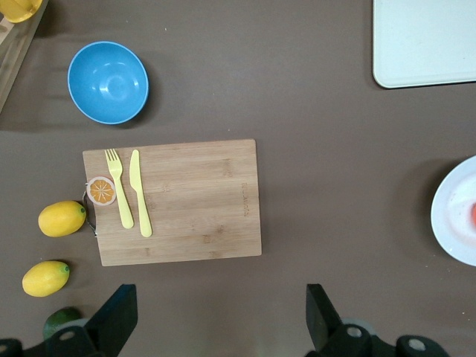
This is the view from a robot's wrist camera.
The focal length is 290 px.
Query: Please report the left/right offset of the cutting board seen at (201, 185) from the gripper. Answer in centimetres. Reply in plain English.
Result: Estimate: 6.6 cm left.
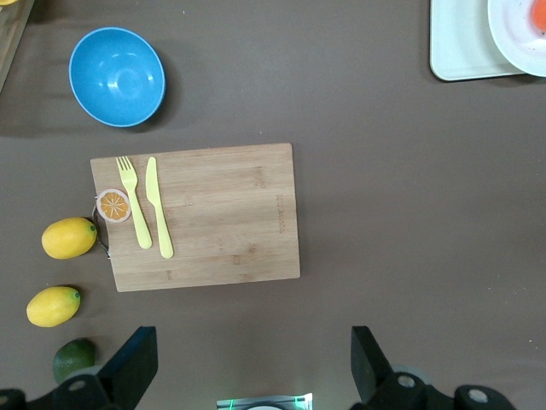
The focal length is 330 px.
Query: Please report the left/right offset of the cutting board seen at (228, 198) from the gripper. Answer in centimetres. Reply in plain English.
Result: Estimate: 7.0 cm left.
